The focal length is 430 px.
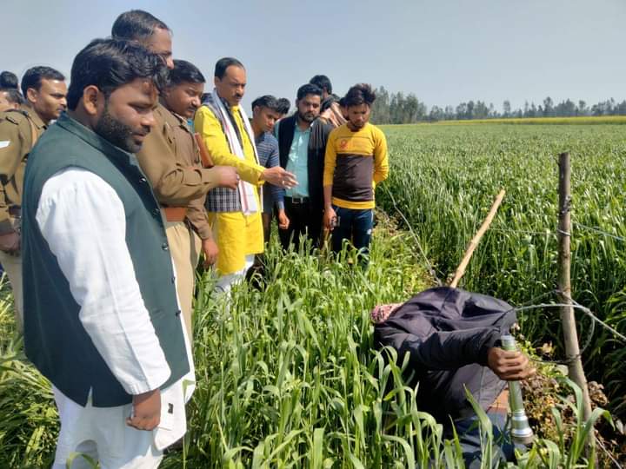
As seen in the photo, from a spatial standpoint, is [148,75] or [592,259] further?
[592,259]

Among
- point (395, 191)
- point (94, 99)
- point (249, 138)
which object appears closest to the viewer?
point (94, 99)

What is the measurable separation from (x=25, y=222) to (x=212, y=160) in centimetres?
159

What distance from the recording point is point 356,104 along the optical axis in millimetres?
3564

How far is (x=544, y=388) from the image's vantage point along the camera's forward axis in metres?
2.42

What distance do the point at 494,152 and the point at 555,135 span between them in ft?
58.7

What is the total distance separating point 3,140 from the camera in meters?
2.68

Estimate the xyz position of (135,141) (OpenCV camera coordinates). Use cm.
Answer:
(-51, -27, 124)

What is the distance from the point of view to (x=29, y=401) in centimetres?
221

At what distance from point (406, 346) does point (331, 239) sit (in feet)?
7.63

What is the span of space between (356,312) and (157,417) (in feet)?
4.45

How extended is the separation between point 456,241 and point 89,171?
414cm

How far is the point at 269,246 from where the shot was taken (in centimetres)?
391

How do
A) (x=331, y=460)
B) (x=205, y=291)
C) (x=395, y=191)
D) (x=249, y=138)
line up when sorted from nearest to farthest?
(x=331, y=460) → (x=205, y=291) → (x=249, y=138) → (x=395, y=191)

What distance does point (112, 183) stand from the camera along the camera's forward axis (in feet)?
3.66

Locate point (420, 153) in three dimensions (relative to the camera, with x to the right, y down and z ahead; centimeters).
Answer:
(315, -238, 1270)

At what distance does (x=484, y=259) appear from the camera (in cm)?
393

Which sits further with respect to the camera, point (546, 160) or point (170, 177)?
point (546, 160)

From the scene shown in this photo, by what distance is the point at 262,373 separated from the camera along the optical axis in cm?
201

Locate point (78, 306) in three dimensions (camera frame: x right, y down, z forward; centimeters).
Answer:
(-61, 19, 113)

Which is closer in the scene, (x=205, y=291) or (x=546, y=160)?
(x=205, y=291)

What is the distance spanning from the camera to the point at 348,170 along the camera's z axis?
3799mm

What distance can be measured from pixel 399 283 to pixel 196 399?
1.70 m
